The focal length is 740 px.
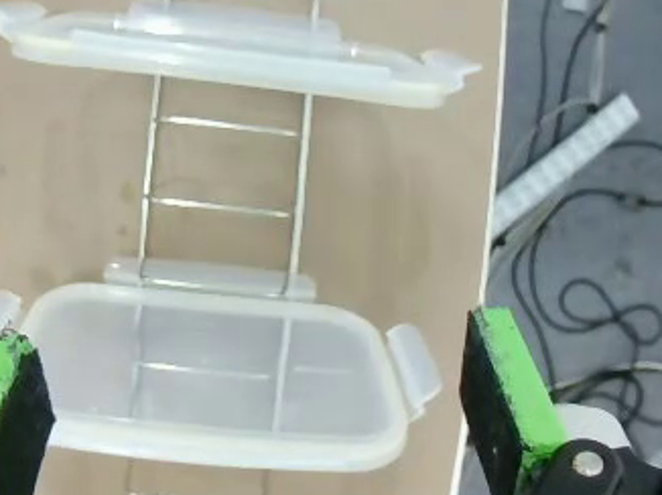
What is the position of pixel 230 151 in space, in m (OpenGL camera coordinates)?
(-0.059, 0.057, -0.431)

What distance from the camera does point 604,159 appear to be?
156.5 cm

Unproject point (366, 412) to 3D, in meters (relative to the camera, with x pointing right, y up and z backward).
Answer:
(0.017, -0.076, -0.334)

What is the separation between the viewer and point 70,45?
263 mm

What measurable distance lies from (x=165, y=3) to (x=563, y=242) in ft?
4.333

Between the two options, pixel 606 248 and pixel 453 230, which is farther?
pixel 606 248

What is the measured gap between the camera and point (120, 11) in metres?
0.416

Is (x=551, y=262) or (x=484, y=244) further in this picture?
(x=551, y=262)

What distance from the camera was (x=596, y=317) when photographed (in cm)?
159.1

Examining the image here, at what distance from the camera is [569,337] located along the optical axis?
1.591 metres

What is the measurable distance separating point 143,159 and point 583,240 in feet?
4.388

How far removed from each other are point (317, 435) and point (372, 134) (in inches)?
7.83

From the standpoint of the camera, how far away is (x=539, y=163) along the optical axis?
5.080 feet

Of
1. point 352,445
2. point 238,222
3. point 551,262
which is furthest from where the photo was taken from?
point 551,262

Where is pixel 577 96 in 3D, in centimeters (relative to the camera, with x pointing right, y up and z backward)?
(55.1, 32.6, -155.0)

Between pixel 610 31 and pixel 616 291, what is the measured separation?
585 mm

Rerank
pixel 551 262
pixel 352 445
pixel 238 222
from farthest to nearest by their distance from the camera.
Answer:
pixel 551 262 > pixel 238 222 > pixel 352 445

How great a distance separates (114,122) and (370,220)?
165 millimetres

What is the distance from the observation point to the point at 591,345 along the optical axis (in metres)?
1.594

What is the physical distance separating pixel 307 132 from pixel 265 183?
0.040 m

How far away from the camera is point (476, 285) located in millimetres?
458

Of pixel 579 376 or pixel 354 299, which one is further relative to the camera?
pixel 579 376

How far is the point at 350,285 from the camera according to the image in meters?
0.447
